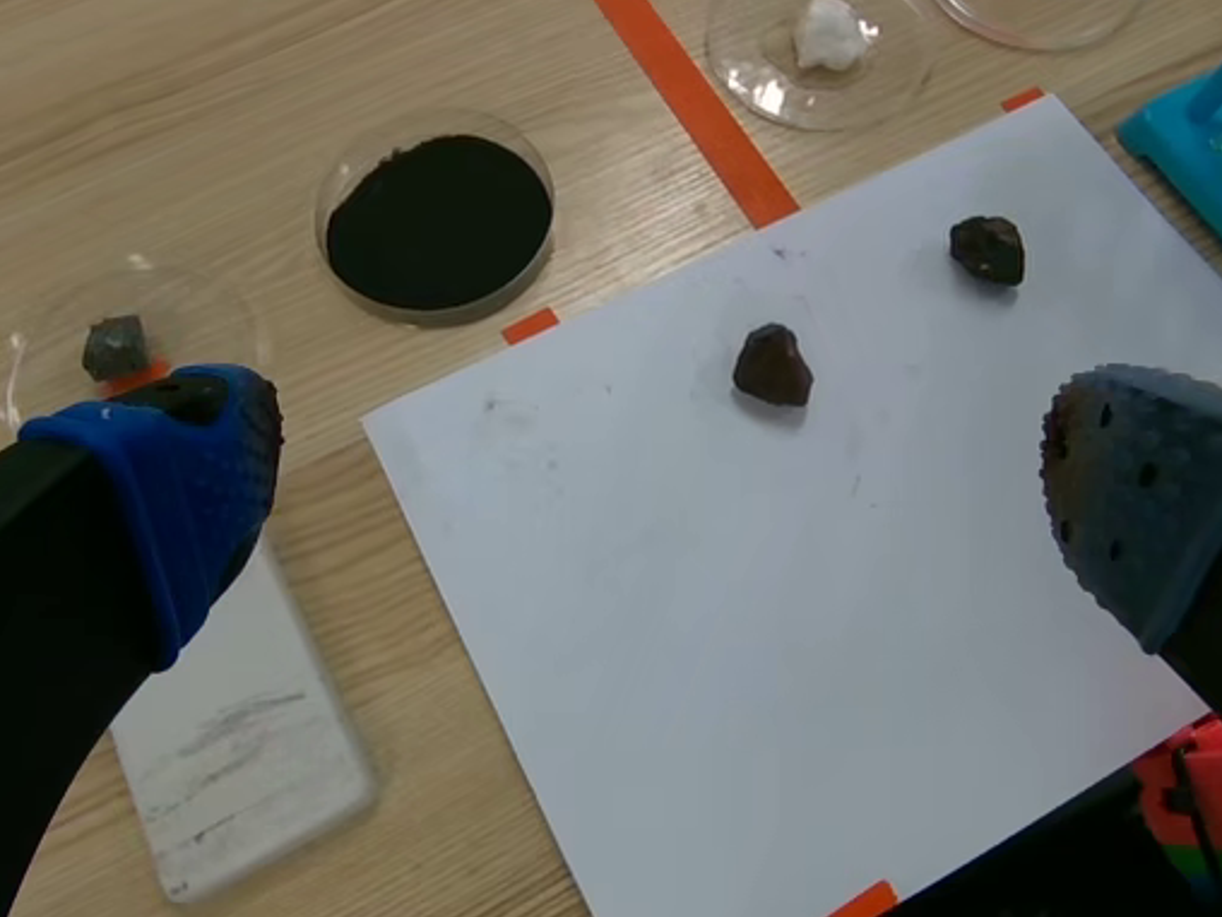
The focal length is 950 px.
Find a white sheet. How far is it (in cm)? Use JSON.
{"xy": [768, 643], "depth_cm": 29.4}
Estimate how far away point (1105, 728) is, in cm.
28.2
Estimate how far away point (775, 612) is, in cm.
29.8
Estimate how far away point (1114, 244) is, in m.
0.35
